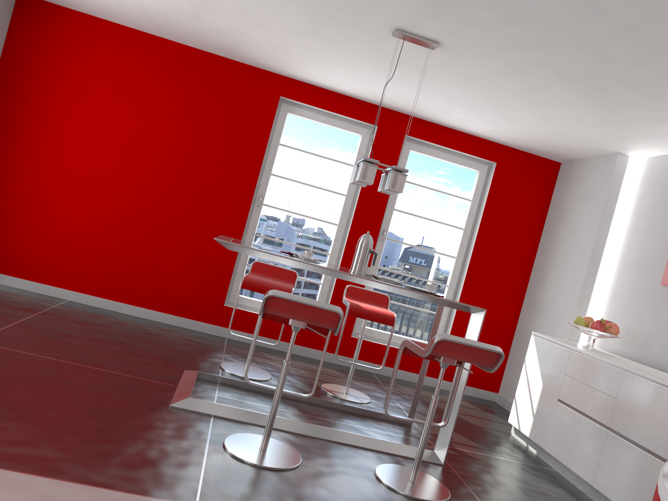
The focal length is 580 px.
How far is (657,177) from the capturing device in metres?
4.86

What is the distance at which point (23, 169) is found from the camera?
17.4 ft

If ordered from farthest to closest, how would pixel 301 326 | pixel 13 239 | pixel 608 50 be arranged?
pixel 13 239 → pixel 608 50 → pixel 301 326

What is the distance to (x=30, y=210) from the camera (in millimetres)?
5317

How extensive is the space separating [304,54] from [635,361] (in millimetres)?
3615

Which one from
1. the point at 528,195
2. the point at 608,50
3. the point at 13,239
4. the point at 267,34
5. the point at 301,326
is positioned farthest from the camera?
the point at 528,195

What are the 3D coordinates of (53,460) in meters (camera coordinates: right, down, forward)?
(-1.13, 0.85, 2.33)

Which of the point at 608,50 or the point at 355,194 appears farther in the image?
the point at 355,194

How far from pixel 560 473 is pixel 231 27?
416 centimetres

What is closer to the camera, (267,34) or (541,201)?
(267,34)

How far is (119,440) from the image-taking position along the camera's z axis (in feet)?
8.83

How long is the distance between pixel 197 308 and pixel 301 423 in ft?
7.91

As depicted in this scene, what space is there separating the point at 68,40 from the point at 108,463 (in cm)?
428

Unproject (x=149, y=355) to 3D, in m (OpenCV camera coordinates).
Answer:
(-1.36, 0.77, 4.25)

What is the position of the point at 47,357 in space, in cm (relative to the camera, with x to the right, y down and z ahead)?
(-178, 66, 360)

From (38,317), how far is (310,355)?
246 cm

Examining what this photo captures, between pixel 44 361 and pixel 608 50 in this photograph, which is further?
pixel 44 361

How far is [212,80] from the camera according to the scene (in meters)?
5.50

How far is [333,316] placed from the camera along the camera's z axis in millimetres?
2818

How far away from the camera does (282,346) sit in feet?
18.7

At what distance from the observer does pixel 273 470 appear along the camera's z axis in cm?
282

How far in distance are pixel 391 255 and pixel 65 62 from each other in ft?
11.8

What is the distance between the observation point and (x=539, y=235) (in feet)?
19.9
